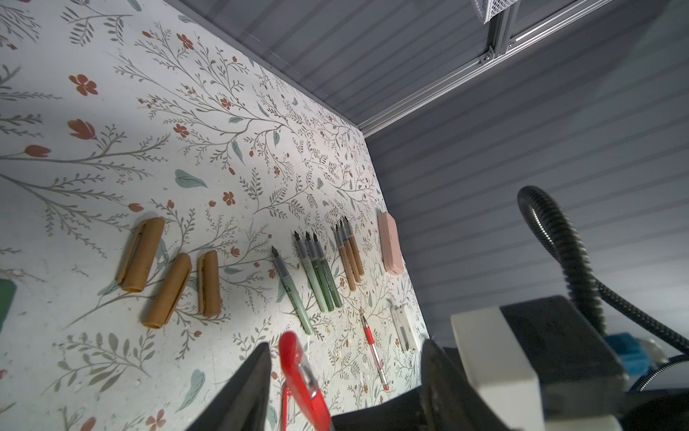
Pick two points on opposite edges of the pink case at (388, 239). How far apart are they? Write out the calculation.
Real size ≈ 16.4 cm
Opposite edges: (383, 213), (395, 274)
Apparent size = √((395 − 383)² + (274 − 213)²) = 62 px
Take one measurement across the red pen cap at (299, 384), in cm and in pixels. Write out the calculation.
Real size ≈ 1.1 cm
Opposite edges: (289, 389), (314, 377)
Apparent size = √((314 − 289)² + (389 − 377)²) = 28 px
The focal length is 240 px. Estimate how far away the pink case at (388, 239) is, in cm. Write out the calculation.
Distance from the camera = focal length × real size ÷ apparent size = 240 × 16.4 ÷ 62 = 63.5 cm
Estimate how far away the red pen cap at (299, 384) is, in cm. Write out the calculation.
Distance from the camera = focal length × real size ÷ apparent size = 240 × 1.1 ÷ 28 = 9.4 cm
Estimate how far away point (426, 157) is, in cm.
80.5
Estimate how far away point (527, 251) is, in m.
0.693
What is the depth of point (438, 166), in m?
0.789
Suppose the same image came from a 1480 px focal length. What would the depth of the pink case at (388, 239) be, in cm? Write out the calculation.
Distance from the camera = focal length × real size ÷ apparent size = 1480 × 16.4 ÷ 62 = 391.5 cm
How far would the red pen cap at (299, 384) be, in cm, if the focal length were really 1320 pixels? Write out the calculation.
Distance from the camera = focal length × real size ÷ apparent size = 1320 × 1.1 ÷ 28 = 51.9 cm
